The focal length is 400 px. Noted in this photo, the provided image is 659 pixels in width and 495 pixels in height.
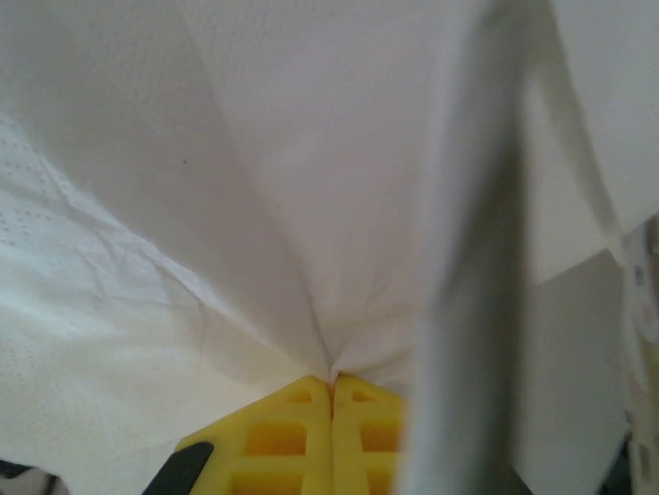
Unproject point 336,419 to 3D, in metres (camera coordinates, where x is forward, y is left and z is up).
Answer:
(0.070, 0.000, -0.031)

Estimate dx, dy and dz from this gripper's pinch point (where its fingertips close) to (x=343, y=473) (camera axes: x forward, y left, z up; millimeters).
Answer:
(-38, -1, 3)

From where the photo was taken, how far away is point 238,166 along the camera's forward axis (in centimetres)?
12.1

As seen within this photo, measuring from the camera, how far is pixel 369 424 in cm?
7.0

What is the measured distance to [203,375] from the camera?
121 mm

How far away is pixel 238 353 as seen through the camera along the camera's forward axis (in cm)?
11.9

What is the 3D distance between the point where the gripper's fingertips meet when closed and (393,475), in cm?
3.6

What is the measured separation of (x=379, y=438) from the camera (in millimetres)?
72

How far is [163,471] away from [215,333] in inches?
2.48

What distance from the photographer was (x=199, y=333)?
0.388 ft

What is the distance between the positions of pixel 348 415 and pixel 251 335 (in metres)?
0.054

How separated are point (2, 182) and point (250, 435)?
101 mm

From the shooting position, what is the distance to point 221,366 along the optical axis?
120 millimetres

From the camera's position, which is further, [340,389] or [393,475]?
[340,389]

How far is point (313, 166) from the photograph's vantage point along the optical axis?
11.9 cm

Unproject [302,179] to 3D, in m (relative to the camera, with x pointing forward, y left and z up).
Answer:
(0.119, 0.009, 0.019)

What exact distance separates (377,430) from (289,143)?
0.267 ft

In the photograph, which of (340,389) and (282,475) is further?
(340,389)

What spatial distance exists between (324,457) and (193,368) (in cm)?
7.4

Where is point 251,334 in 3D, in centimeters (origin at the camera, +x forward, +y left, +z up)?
(11.8, 2.4, -2.7)

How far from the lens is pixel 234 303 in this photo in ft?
0.386
